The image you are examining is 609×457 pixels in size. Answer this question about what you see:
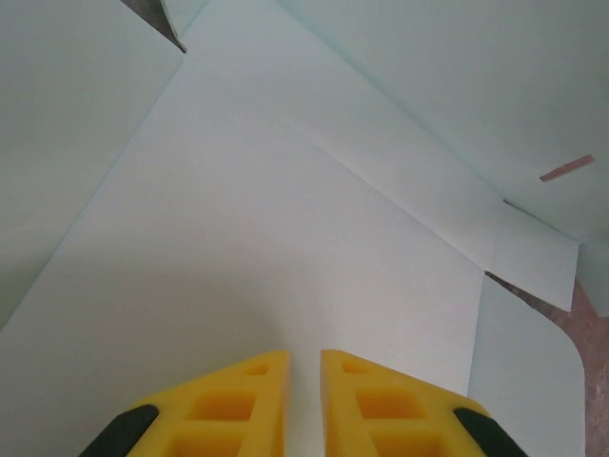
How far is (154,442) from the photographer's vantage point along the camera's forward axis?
5.5 centimetres

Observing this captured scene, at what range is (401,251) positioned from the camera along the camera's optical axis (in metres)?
0.132

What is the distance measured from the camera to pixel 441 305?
0.454ft

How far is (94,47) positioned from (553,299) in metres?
0.210

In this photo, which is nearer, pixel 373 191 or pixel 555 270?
pixel 373 191

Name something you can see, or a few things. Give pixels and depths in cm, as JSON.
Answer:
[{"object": "paper box", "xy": [285, 209], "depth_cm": 11.1}]

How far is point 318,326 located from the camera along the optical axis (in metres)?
0.109

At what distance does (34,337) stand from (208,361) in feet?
0.121

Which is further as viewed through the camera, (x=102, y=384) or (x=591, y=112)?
(x=591, y=112)

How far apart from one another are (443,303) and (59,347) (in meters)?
0.121

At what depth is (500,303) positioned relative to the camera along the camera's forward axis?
0.158 metres

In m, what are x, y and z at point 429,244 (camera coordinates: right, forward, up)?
(0.049, 0.141, -0.006)

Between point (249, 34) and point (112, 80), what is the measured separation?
47mm

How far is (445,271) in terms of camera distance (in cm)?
14.3

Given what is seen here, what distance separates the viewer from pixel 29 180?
78 mm

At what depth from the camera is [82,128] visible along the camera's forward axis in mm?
85

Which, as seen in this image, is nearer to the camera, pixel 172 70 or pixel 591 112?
pixel 172 70

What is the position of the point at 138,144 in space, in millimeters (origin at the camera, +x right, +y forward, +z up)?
(-40, 92, 21)
